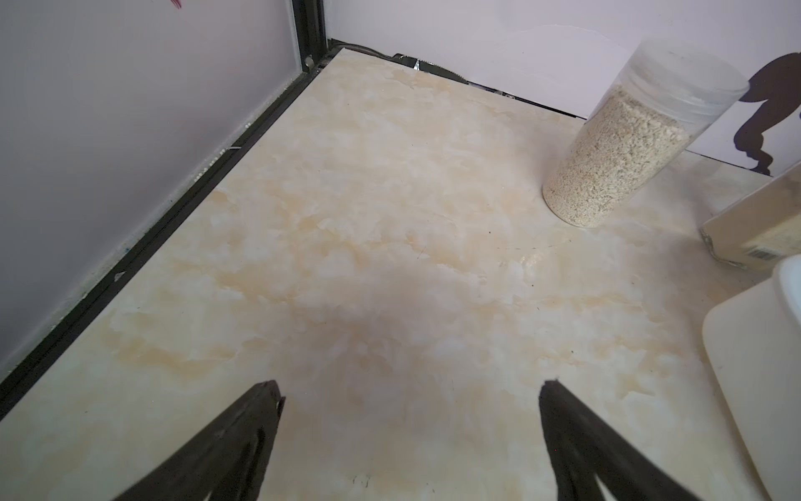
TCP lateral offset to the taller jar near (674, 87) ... Right by 6 in.
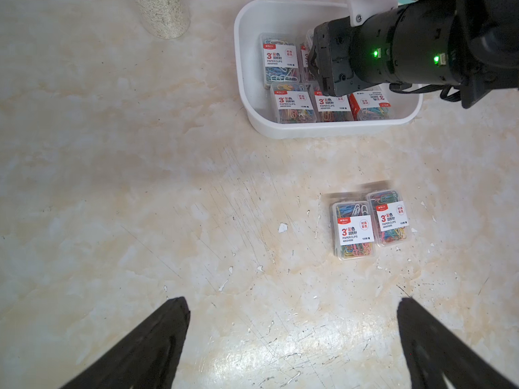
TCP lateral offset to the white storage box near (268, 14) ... Left by 1 in.
